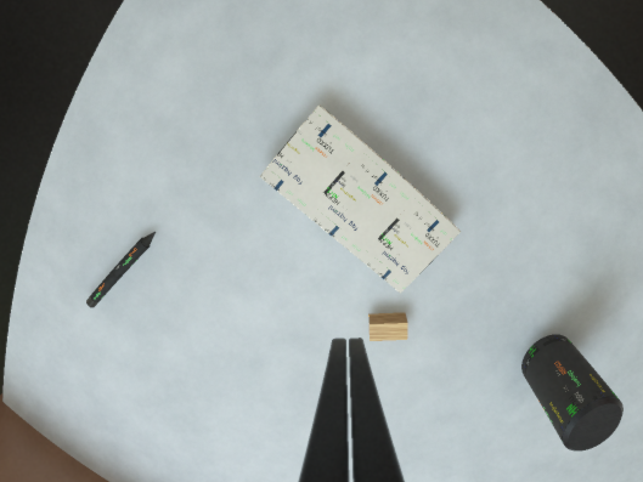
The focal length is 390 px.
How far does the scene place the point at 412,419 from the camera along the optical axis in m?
0.411

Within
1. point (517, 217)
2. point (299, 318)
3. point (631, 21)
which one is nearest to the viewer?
point (517, 217)

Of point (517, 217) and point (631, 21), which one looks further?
point (631, 21)

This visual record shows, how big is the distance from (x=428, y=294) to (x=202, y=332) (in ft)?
0.772

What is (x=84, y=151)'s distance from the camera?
0.347 m

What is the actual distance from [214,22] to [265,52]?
0.058 metres

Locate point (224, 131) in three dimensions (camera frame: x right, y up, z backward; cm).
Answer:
(-8.7, 9.7, -33.3)

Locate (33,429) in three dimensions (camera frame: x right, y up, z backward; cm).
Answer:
(-49.5, -31.0, -48.8)

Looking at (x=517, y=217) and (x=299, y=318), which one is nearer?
(x=517, y=217)

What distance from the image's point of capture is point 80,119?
0.337m

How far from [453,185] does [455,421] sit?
0.277m

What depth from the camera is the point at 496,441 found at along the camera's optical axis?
0.417 meters

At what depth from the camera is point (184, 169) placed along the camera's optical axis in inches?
13.62

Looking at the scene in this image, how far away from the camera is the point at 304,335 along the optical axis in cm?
38.7

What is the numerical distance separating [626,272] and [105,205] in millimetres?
562

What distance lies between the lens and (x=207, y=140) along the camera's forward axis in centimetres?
33.7

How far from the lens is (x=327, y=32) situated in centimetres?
30.2
